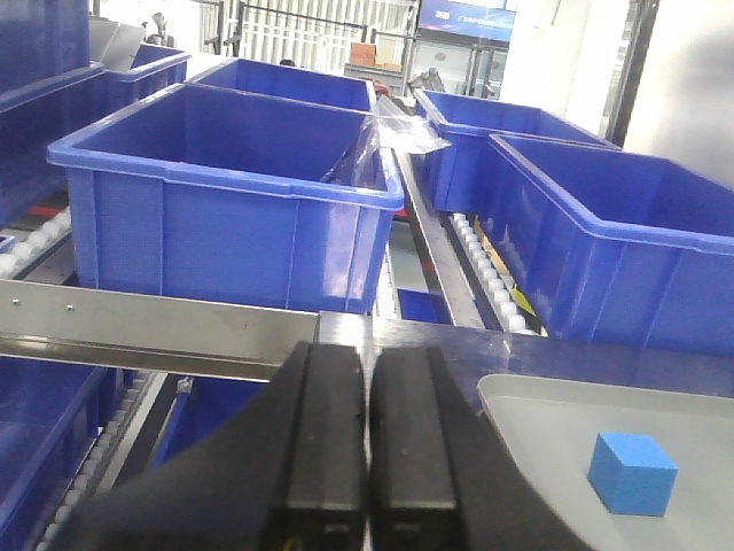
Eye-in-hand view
The range from the camera to pixel (28, 395) is 96.5 centimetres.
In the real scene, pixel (28, 395) and pixel (280, 479) are separated by 107.0 centimetres, point to point.
Between pixel (590, 494) and pixel (280, 479), the one that comes first in depth is pixel (280, 479).
